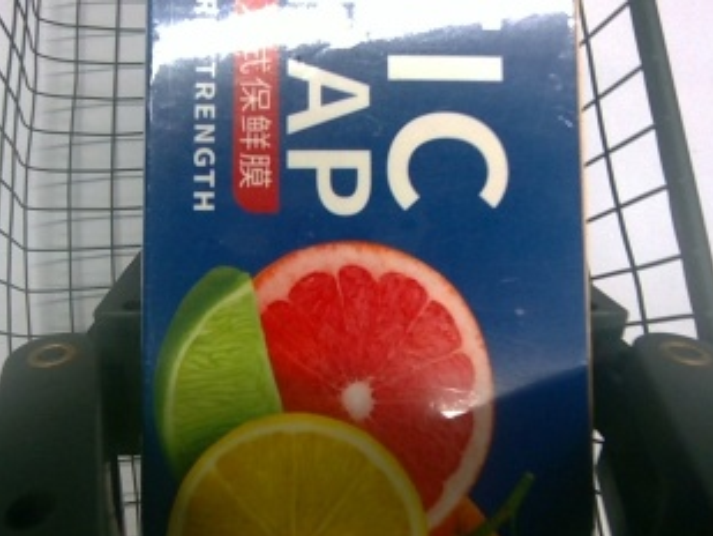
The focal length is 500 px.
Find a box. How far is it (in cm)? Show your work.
Pixel: (365, 283)
Opposite edges: (144, 276), (584, 276)
Apparent size = 584 - 144 = 440 px
Actual size ≈ 6.2 cm
Distance from the camera = focal length · actual size / apparent size = 500 · 6.2 / 440 = 7.0 cm
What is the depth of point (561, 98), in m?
0.072
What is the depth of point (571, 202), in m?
0.071
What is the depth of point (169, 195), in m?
0.072
